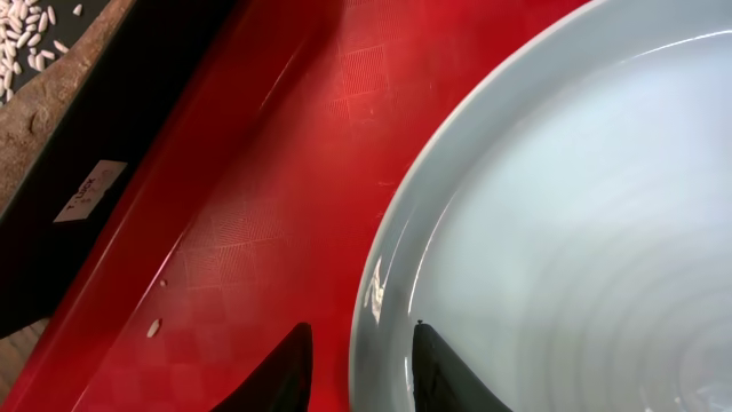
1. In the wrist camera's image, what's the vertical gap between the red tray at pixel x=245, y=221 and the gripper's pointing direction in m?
Estimate: 0.019 m up.
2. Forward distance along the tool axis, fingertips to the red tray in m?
Approx. 0.031 m.
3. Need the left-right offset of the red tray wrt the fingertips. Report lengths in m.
0.036 m left, roughly.
